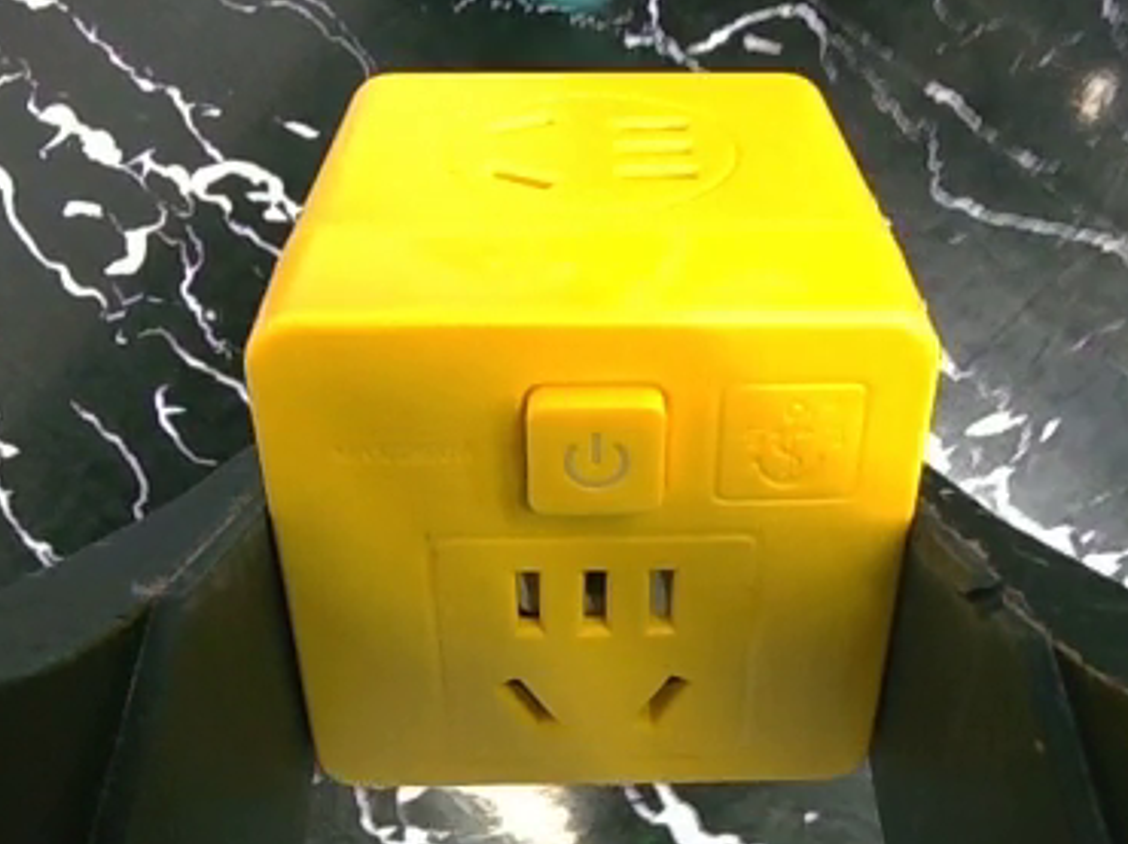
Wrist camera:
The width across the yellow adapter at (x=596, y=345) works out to 6 cm.
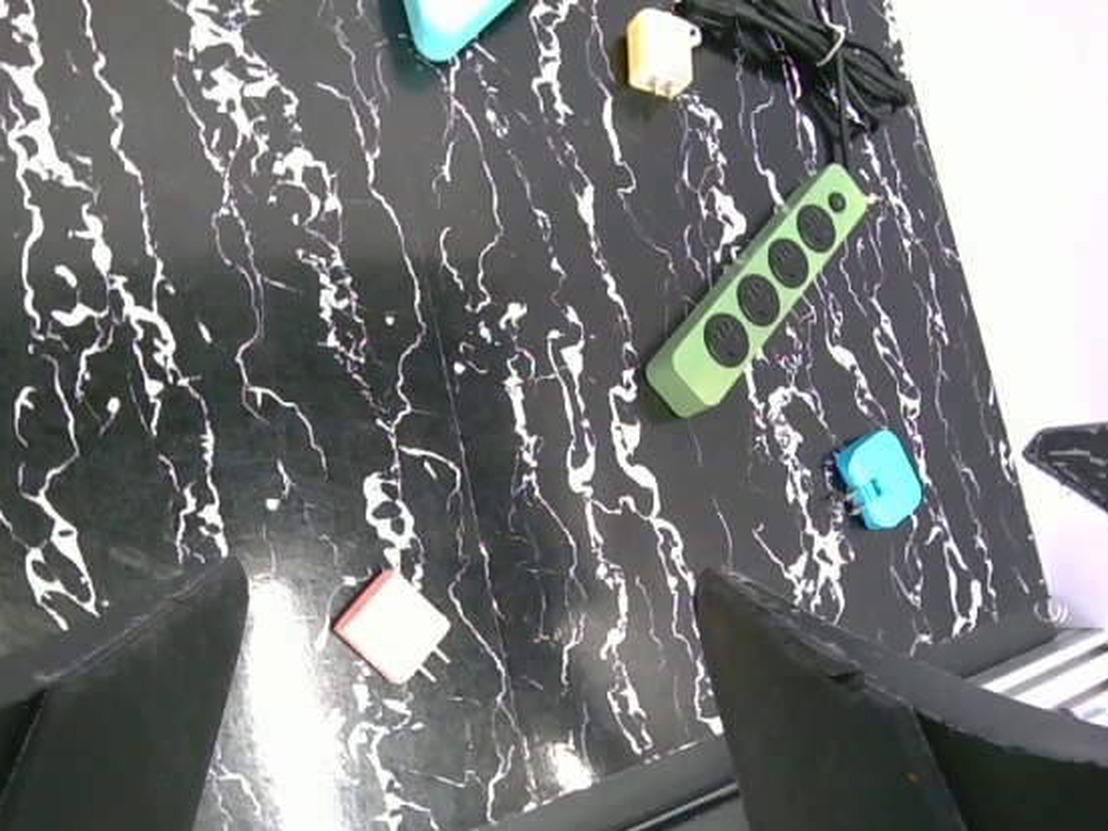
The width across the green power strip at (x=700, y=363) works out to 5 cm.
